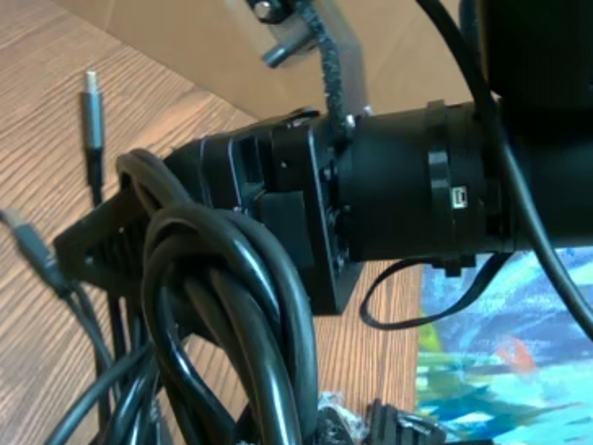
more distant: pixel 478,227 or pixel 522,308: pixel 522,308
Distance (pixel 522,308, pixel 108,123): 76.5 centimeters
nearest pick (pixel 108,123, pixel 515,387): pixel 108,123
